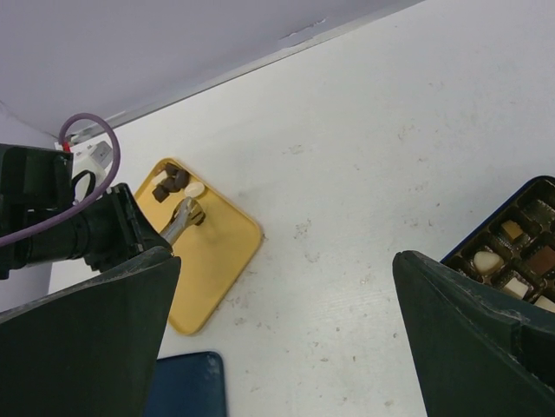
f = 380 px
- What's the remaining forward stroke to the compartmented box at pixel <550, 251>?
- 6.1 in
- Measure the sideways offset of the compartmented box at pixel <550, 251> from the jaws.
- Right: 11.9 in
